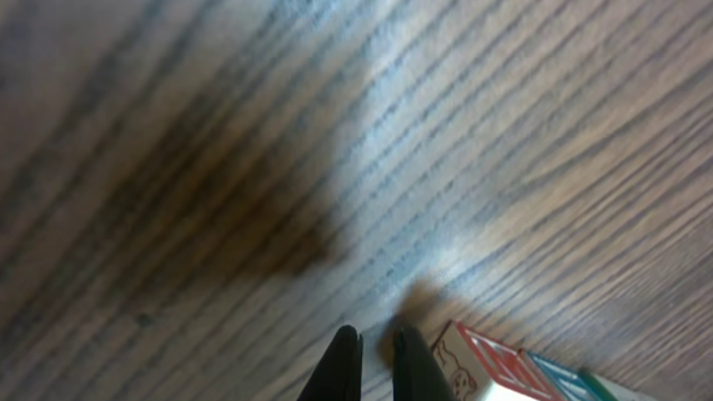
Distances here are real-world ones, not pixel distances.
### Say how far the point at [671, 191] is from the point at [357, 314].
Approximately 4.4 inches.

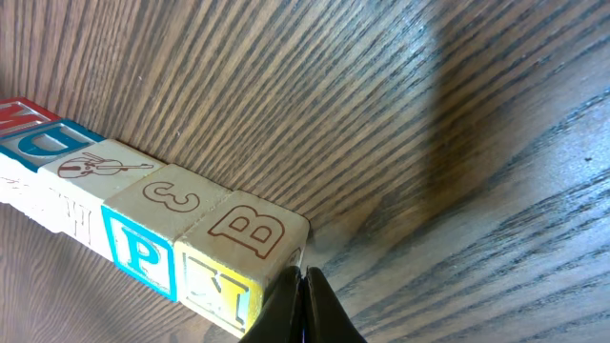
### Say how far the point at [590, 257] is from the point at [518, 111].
Approximately 1.6 inches.

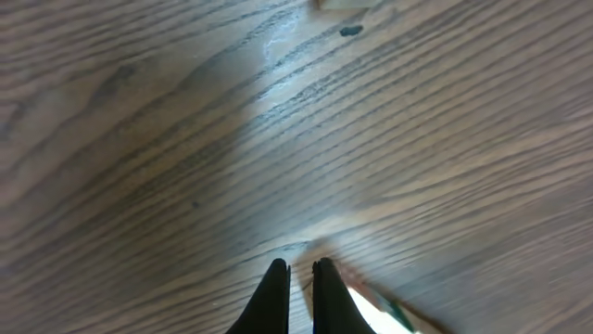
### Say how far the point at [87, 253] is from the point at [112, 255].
Approximately 0.5 inches.

